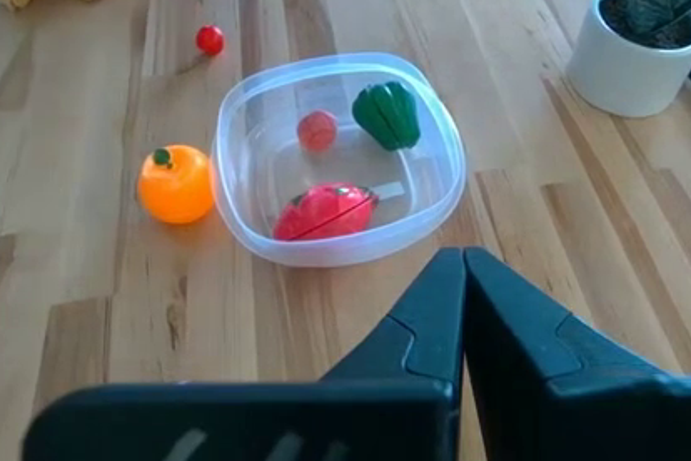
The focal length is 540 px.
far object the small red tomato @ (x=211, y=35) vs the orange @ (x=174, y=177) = small red tomato
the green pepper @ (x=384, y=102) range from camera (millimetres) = 418
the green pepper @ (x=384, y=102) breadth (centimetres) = 6
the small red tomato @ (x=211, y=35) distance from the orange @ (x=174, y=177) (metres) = 0.18
